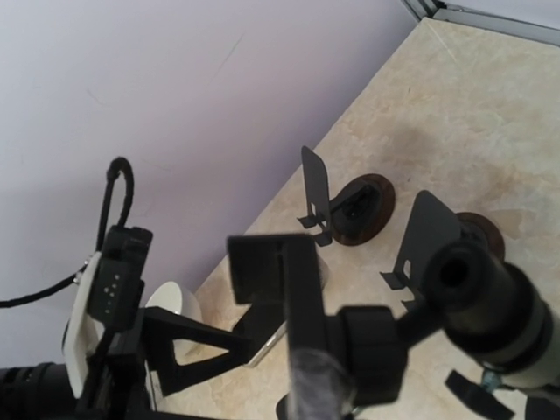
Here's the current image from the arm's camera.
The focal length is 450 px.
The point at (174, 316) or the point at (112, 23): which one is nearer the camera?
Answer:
the point at (174, 316)
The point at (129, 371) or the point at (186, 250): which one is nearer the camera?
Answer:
the point at (129, 371)
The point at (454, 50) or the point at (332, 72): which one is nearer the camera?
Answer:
the point at (454, 50)
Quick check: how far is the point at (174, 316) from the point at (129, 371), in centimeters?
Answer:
6 centimeters
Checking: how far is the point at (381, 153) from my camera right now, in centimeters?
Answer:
55 centimeters
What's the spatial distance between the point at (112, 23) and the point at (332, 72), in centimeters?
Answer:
33 centimeters
